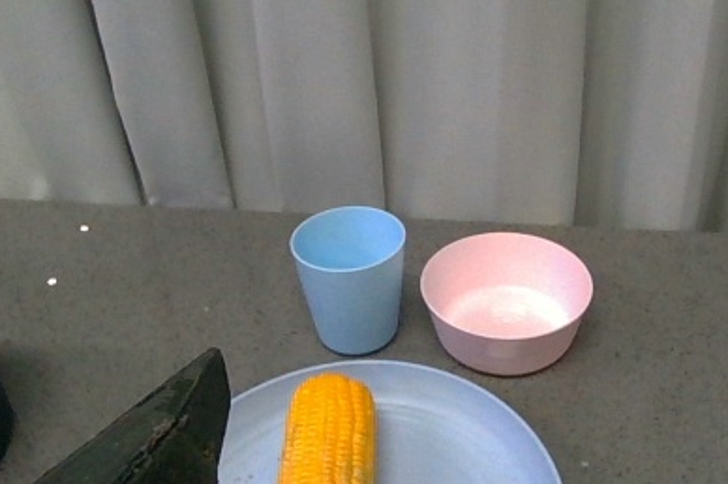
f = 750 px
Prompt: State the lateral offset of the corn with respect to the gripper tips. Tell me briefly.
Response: About 75 millimetres to the left, I think.

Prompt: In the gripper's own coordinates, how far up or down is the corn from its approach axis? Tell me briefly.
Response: Just 239 millimetres down.

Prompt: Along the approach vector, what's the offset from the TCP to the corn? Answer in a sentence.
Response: That'd be 181 millimetres.

